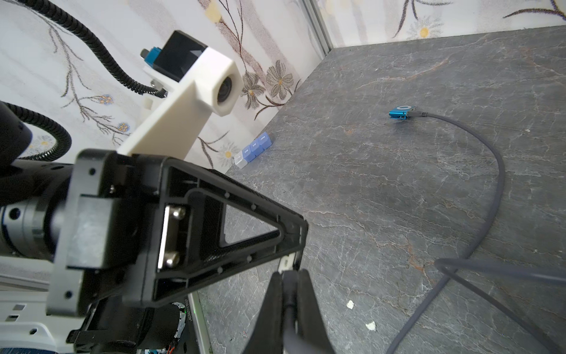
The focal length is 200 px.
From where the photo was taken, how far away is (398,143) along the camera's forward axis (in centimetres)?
34.3

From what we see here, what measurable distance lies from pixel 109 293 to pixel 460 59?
54.4 cm

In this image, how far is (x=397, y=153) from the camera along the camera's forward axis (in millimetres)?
333

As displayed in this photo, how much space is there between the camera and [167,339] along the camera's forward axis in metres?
0.341

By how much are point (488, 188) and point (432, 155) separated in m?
0.075

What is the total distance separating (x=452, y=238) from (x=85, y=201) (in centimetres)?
32.2

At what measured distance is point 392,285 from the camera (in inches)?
9.54

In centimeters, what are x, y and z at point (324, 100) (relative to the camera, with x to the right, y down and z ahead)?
(10.0, -17.6, 53.0)

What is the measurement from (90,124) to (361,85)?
2.083 feet

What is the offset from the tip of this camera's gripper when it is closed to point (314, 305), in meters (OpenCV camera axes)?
(0.009, -0.008, -0.027)

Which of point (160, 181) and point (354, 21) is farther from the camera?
point (354, 21)

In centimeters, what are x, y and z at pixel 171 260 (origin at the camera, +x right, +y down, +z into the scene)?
(-5.3, 3.8, 9.2)

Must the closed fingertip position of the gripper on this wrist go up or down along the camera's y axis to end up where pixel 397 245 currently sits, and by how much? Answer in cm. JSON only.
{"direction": "down", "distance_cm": 3.9}

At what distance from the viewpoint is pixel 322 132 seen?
464 mm

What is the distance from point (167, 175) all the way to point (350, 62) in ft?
1.961

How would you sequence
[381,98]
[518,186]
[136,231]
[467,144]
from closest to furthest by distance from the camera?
[136,231], [518,186], [467,144], [381,98]

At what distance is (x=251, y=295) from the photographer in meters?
0.337

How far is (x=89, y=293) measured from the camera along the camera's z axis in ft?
0.256

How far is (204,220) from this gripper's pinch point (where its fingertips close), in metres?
0.054

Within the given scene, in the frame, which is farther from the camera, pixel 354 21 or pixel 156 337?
pixel 354 21

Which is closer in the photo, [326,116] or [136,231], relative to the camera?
[136,231]

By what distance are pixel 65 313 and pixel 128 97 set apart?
541 mm

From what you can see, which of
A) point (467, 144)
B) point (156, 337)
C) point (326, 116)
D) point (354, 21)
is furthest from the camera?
point (354, 21)

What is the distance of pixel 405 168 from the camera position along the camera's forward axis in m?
0.312

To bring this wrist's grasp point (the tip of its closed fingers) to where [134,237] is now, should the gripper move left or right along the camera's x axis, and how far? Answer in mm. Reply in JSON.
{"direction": "left", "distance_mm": 69}

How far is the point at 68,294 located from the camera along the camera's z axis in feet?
0.246

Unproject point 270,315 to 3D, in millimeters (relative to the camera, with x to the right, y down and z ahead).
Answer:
(-6, 46, 69)
